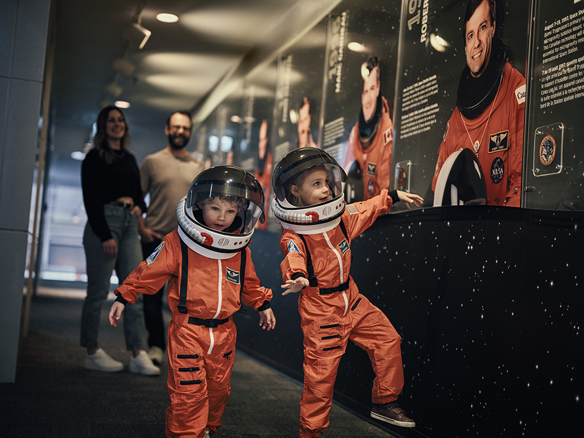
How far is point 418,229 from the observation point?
259 centimetres

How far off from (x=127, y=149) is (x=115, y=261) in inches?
28.9

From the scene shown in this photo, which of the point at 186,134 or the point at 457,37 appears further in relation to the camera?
the point at 186,134

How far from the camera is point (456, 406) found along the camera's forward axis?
2214mm

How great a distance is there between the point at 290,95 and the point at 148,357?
7.11 ft

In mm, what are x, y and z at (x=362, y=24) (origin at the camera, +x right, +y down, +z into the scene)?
(402, -1111, 3301)

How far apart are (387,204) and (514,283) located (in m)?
0.69

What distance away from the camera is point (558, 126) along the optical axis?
1.79 meters

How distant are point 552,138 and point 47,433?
6.89 feet

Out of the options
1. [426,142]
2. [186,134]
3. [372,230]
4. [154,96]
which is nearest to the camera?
[426,142]

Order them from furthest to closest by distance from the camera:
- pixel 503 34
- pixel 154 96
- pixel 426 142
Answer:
pixel 154 96 → pixel 426 142 → pixel 503 34

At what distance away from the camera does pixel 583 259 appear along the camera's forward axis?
1711 mm

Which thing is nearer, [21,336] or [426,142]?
[426,142]

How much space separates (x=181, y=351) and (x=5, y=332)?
4.96ft

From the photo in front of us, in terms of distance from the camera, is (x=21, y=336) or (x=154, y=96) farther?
(x=154, y=96)

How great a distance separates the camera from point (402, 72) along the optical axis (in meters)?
2.81

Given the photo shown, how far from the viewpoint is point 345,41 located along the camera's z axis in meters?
3.53

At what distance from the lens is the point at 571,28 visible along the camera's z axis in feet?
5.80

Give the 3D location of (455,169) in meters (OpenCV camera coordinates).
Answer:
(0.65, -0.20, 2.30)

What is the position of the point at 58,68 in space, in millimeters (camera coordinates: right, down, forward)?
(-2606, -1682, 6475)

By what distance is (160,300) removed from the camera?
12.8 feet

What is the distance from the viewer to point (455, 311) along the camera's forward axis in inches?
89.6

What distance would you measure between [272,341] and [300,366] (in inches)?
25.2
